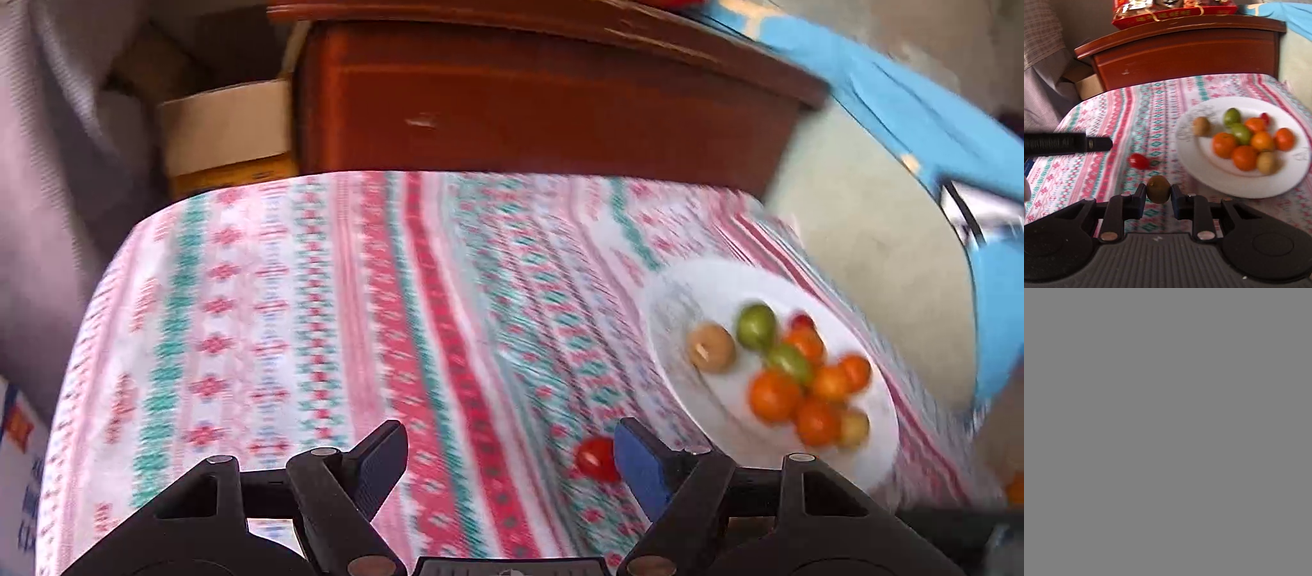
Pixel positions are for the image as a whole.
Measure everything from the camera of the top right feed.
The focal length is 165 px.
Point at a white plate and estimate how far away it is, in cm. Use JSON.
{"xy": [1237, 184], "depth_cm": 15.9}
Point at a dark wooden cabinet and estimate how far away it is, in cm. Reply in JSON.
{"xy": [1186, 55], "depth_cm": 30.8}
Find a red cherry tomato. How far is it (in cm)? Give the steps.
Position in the image: (1138, 160)
Endpoints: (1128, 158), (1150, 165)
Apparent size = sqrt((1150 - 1128)**2 + (165 - 158)**2) = 23 px
Actual size ~ 3.0 cm
Depth = focal length * actual size / apparent size = 165 * 3.0 / 23 = 21.5 cm
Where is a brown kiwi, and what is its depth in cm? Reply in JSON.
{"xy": [1158, 192], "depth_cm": 13.2}
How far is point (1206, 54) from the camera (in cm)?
30.2
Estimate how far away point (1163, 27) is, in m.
0.257
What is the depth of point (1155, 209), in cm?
17.2
